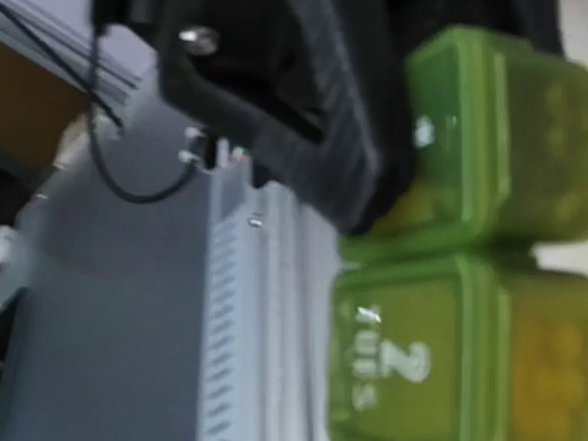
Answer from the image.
Where along the depth axis is the spot at pixel (403, 5), counting from the camera (millimetres)?
Answer:
161 mm
Where along the depth axis is the spot at pixel (422, 172), counting from the camera (millimetres)?
Answer:
101 mm
Where along the depth axis is the spot at pixel (264, 212), counting from the camera (millimetres)?
Answer:
474 mm
Where along the depth axis is the spot at pixel (15, 359), counting from the camera (millimetres)?
Answer:
709 mm
Where along the depth axis is the spot at pixel (8, 120), counting from the camera (millimetres)?
Answer:
1577 mm
Where along the depth axis is the spot at pixel (150, 353), counting from the camera (millimetres)?
Answer:
506 mm
What depth would a depth sensor at the camera report for the spot at pixel (544, 223) (millimetres)?
Answer:
93 mm
Straight-line distance, the spot at pixel (403, 5) to the spot at pixel (150, 353) (millimetres)?
Answer:
389 mm
